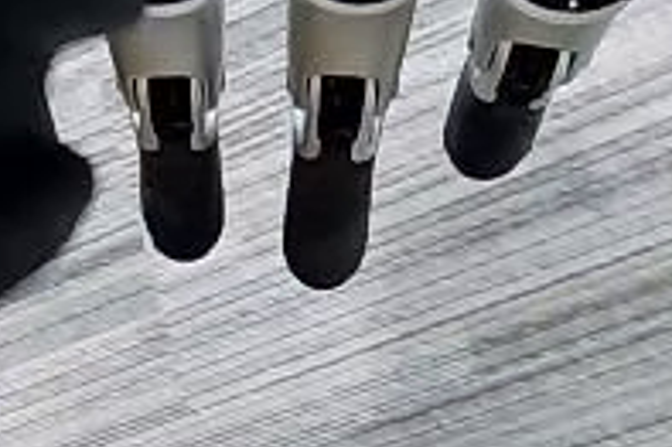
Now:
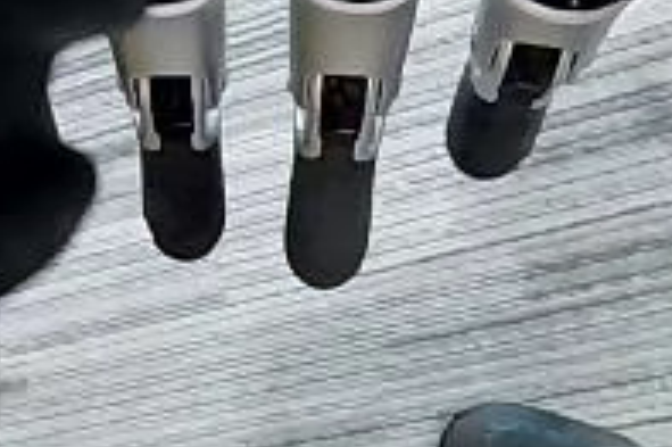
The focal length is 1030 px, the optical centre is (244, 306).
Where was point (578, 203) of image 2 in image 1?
[515, 275]
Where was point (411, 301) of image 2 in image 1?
[368, 389]
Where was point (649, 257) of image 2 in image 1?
[591, 320]
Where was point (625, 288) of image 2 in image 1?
[572, 352]
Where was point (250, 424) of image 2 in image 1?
out of view
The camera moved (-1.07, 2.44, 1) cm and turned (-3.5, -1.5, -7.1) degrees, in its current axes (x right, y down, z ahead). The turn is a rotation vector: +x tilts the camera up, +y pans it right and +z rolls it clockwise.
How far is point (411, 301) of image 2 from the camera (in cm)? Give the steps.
In image 1: (368, 389)
Lens distortion: small
Corrected for the turn = (368, 389) rotated by (3.5, 1.5, 7.1) degrees = (388, 343)
Parallax in y = 343 - 301 = 42 px
Pixels from centre = 343 - 306 = 37 px
Depth = (focal length * move down - pixels from centre * move ahead) / parallax = (1030 * 2.44 - 37 * 1) / 42 = (2513.2 - 37) / 42 = 2476.2 / 42 = 59.0 cm
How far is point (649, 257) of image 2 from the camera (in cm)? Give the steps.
In image 1: (591, 320)
Lens distortion: small
Corrected for the turn = (591, 320) rotated by (3.5, 1.5, 7.1) degrees = (621, 302)
Parallax in y = 302 - 257 = 45 px
Pixels from centre = 302 - 306 = -4 px
Depth = (focal length * move down - pixels from centre * move ahead) / parallax = (1030 * 2.44 - (-4) * 1) / 45 = (2513.2 - (-4)) / 45 = 2517.2 / 45 = 55.9 cm
